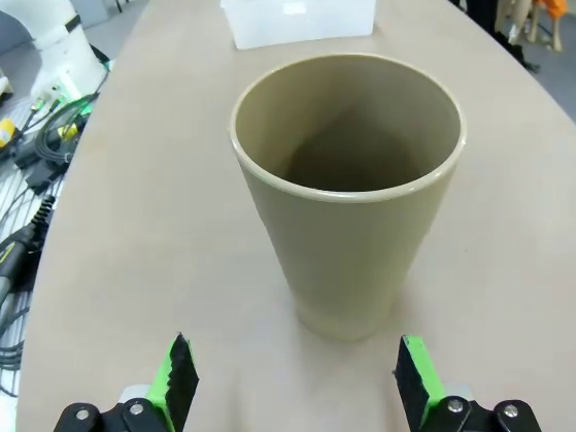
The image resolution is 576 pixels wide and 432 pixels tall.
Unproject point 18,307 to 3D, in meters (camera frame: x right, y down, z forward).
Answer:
(-0.400, 0.131, 0.441)

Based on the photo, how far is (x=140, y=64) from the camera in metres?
0.512

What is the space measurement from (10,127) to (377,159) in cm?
84.0

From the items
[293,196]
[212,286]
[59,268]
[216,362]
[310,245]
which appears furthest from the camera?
[59,268]

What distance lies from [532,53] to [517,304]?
8.492 ft

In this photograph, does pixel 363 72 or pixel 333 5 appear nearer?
pixel 363 72

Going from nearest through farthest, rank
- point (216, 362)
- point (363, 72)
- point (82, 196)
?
point (363, 72) → point (216, 362) → point (82, 196)

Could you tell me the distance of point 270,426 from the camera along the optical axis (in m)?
0.206

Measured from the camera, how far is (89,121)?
0.437 m

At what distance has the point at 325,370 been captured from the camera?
0.736 feet

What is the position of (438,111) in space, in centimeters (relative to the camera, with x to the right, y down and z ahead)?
(6.3, -4.4, 14.5)

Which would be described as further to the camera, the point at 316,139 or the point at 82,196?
the point at 82,196

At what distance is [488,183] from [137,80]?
0.459m

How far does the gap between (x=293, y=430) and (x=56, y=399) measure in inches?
7.16

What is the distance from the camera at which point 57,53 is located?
2.071 ft

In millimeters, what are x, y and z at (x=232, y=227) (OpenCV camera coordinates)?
(-45, 9, 302)

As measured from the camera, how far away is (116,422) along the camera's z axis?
3.22 inches

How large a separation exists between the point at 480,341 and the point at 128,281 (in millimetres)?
268

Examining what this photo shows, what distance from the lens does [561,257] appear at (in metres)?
0.248

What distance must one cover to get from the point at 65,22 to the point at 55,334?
66.1 cm

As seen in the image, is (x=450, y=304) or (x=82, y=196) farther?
(x=82, y=196)

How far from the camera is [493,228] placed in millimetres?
273

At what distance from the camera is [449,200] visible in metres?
0.294
